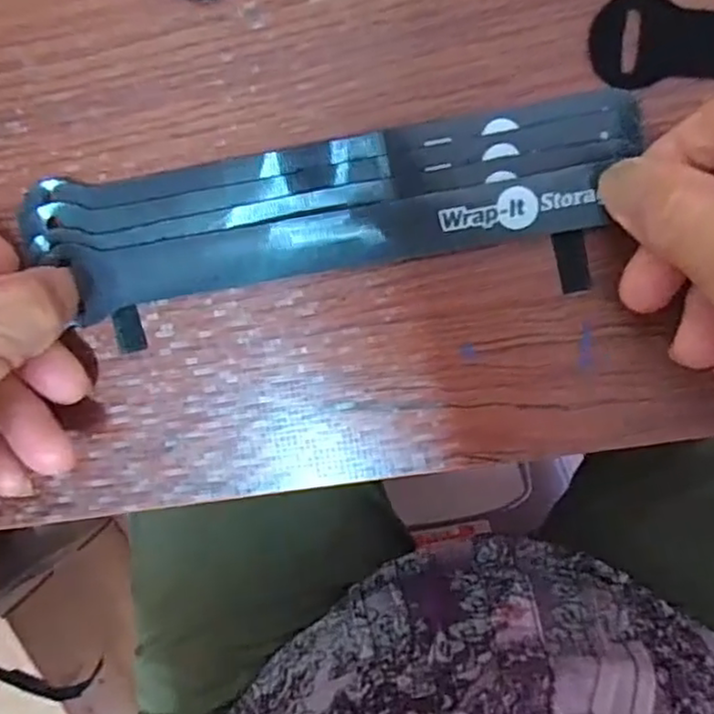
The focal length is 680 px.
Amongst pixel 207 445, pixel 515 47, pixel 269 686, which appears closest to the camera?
pixel 515 47

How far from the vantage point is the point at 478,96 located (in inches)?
8.41

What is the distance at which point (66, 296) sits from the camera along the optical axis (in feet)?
0.740

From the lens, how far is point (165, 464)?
240mm

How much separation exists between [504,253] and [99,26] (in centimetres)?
15.4

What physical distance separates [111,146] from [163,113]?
0.82 inches

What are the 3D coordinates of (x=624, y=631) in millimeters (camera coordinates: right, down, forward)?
(118, 122, 302)

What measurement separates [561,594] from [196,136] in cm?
25.2

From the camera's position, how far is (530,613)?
0.994ft

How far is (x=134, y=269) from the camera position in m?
0.228

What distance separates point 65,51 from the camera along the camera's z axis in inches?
8.93

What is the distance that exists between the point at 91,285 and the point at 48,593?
51.9 centimetres

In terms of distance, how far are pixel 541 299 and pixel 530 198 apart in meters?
0.034

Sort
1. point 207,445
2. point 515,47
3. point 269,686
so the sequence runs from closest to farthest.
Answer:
point 515,47 < point 207,445 < point 269,686

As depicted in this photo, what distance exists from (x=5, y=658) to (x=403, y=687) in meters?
0.458

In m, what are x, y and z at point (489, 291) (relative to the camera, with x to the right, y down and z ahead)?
(0.044, -0.022, 0.228)

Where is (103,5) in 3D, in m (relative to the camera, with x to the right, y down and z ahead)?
(-0.083, -0.115, 0.223)

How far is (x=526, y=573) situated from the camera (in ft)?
1.067

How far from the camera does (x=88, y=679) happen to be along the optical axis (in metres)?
0.623

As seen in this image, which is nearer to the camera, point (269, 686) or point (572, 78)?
point (572, 78)

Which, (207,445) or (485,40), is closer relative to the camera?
(485,40)

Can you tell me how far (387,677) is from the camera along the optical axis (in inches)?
10.84
